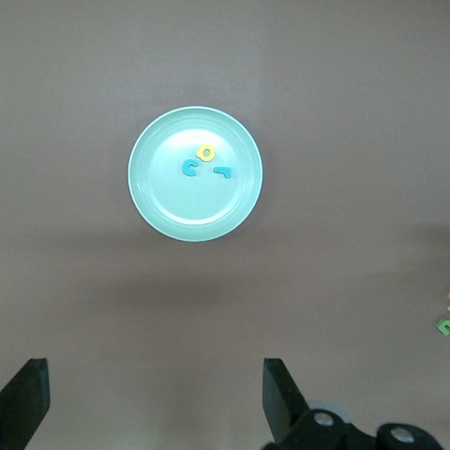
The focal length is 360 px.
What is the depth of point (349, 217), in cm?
57.4
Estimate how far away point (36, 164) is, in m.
0.550
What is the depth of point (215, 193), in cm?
55.6
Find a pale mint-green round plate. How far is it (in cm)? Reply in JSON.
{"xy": [194, 194], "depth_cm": 55.6}
